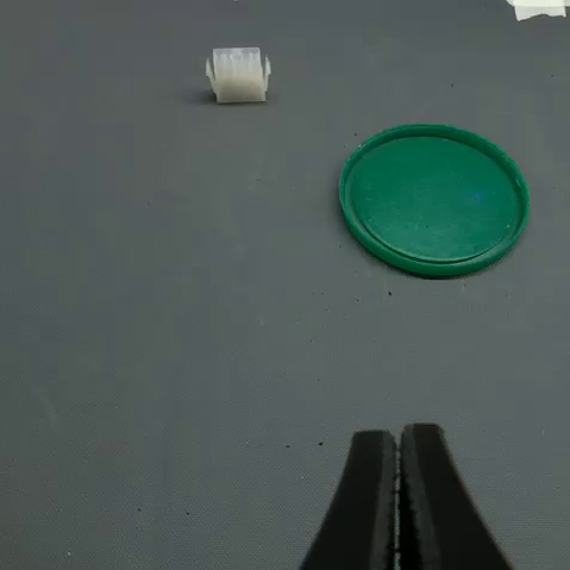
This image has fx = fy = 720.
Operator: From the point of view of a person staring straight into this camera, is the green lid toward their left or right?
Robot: Left
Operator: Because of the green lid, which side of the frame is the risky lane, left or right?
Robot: Right
